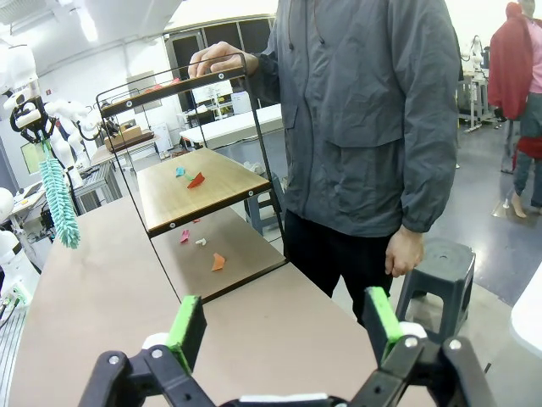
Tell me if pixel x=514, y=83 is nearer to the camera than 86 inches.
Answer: Yes.
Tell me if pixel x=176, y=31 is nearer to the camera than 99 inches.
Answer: No.
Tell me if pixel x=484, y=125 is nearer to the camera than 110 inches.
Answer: No.
